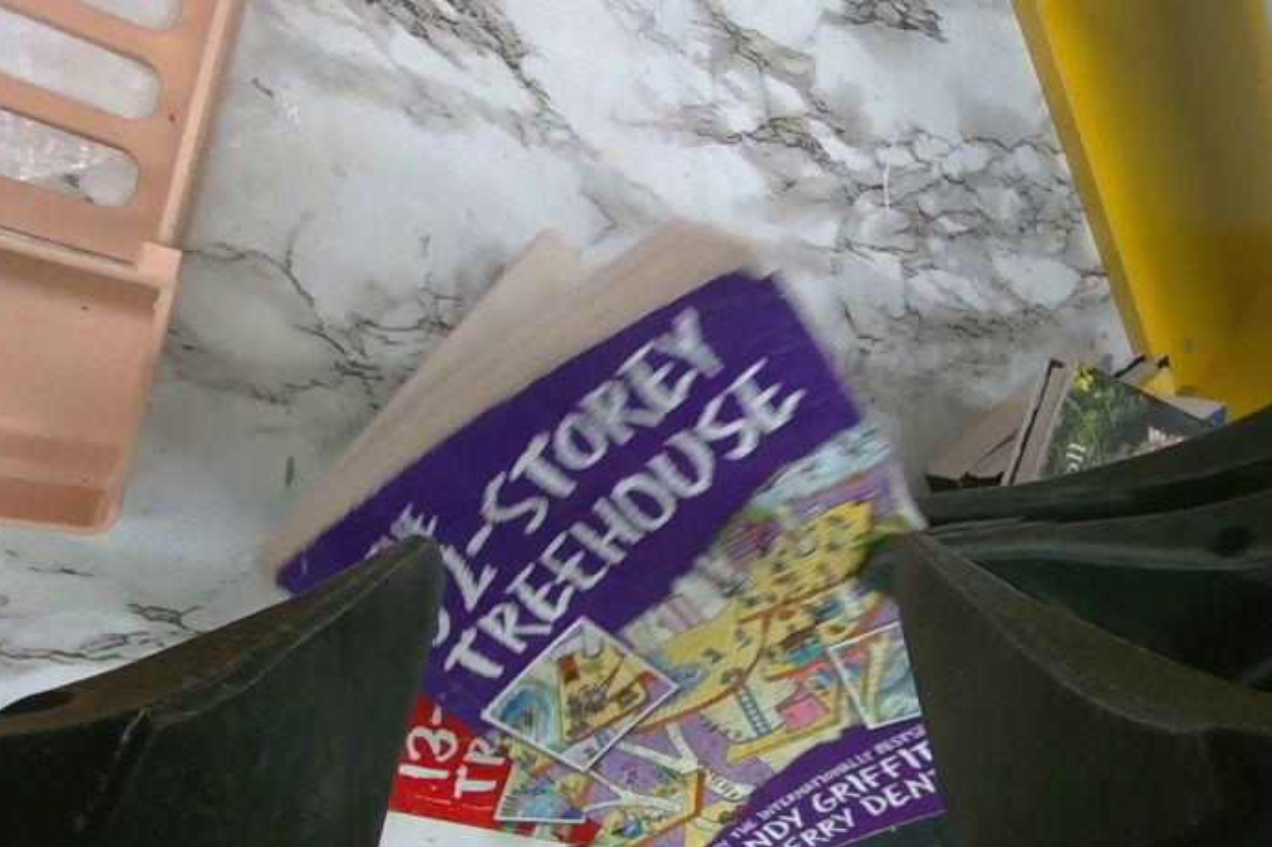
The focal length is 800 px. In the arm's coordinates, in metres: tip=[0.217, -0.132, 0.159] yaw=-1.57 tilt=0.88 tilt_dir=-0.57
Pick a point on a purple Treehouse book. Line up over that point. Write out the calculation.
Purple Treehouse book: pixel (654, 498)
Spot straight below the gripper: (570, 507)
Offset right in the picture: about 0.019 m
Offset up in the picture: about 0.001 m
Picture right, in the arm's axes = (cos(yaw), sin(yaw)) = (cos(-1.57), sin(-1.57)) = (0.001, -1.000)
Picture up, in the arm's axes = (-sin(yaw), cos(yaw)) = (1.000, 0.001)
Move = offset right * picture right + offset up * picture up = 0.019 * (0.001, -1.000) + 0.001 * (1.000, 0.001) = (0.001, -0.019) m
Goal = tip + move = (0.217, -0.132) + (0.001, -0.019) = (0.218, -0.151) m
Length of the move = sqrt(0.001^2 + (-0.019)^2) = 0.019 m
Lined up before moving (within 0.02 m)? 0.019 < 0.02, so yes
